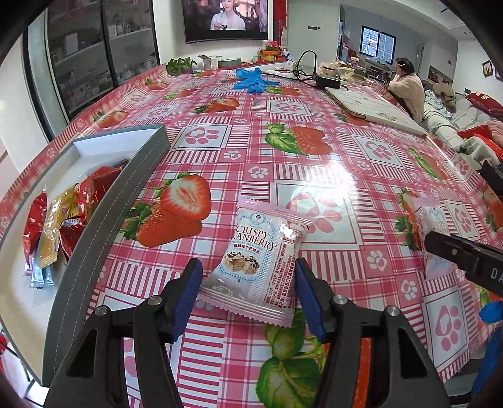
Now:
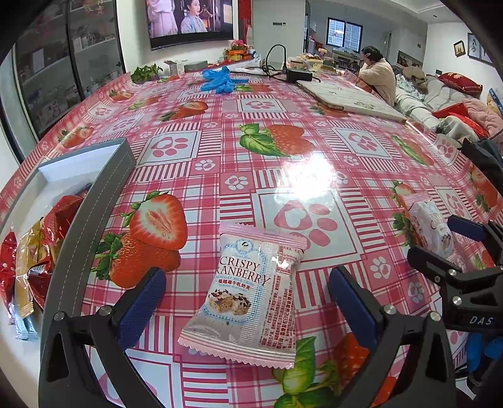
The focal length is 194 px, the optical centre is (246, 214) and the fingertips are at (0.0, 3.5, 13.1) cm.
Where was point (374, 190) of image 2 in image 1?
[382, 194]
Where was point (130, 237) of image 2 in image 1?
[159, 206]
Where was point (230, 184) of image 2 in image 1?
[253, 173]
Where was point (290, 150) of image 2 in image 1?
[310, 150]
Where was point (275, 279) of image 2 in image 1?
[281, 246]
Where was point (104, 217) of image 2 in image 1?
[137, 189]
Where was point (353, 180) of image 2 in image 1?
[362, 182]
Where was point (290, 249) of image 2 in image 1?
[296, 224]
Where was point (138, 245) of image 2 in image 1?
[165, 214]
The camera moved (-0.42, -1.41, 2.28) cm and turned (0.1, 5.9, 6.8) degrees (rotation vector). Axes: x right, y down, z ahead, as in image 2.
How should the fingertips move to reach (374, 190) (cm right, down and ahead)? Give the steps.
Match in image 1: (382, 194)
Lens distortion: too large to triangulate
Estimated depth: about 16.1 cm
Right of the camera: about 12.7 cm
Down from the camera: about -2.4 cm
Offset = (right, down, depth) - fingertips = (12.7, -2.4, 16.1) - (0.0, 3.5, 13.1) = (12.7, -5.9, 3.0) cm
Is that point where the fingertips would close? no
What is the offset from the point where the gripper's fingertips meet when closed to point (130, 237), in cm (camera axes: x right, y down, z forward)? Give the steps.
Match in image 1: (159, 206)
Lens distortion: too large to triangulate
Estimated depth: about 13.1 cm
Right of the camera: about -9.1 cm
Down from the camera: about 1.8 cm
Offset = (right, down, depth) - fingertips = (-9.1, 1.8, 13.1) - (0.0, 3.5, 13.1) = (-9.1, -1.7, 0.0) cm
Is that point where the fingertips would close? no
